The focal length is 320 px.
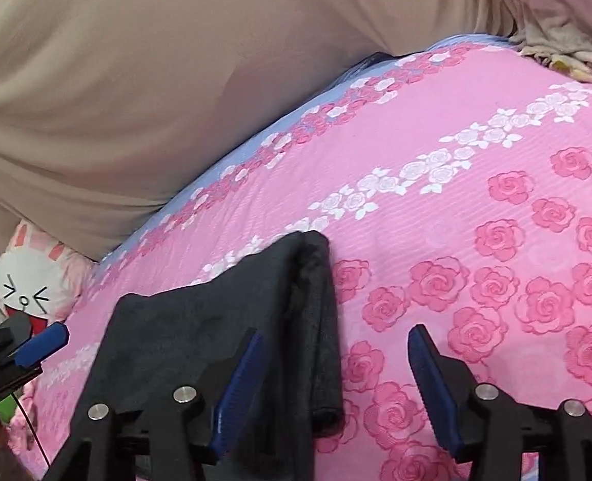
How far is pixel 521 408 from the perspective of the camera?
0.185 ft

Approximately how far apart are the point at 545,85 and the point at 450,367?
33.6 cm

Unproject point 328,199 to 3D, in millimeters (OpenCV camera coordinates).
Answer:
(31, -40, 306)

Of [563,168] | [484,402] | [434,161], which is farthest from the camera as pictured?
[434,161]

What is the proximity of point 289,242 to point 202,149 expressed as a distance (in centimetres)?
47.9

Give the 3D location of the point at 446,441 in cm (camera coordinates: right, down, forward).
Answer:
(3.6, 5.0, 6.0)

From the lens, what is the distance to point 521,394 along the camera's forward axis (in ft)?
0.326

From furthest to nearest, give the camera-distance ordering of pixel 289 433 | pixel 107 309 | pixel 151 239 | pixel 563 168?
pixel 151 239, pixel 107 309, pixel 563 168, pixel 289 433

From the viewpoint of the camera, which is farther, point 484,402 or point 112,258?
point 112,258

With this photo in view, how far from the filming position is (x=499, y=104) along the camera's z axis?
25.3 centimetres

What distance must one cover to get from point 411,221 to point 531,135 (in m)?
0.136

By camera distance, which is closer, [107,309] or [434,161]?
[434,161]

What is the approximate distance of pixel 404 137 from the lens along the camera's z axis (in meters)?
0.308

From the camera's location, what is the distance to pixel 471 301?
5.90 inches

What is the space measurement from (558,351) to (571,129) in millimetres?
194

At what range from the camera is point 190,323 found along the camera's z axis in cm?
27.0

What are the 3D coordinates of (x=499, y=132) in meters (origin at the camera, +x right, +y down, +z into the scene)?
(0.179, -0.099, 0.227)

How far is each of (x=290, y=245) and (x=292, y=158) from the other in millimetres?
239

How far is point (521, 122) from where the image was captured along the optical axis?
0.715 feet

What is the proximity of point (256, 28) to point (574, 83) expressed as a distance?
18.85 inches

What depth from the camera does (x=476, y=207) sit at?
19.2 centimetres

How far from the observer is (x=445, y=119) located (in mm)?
290

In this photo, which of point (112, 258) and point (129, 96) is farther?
point (112, 258)
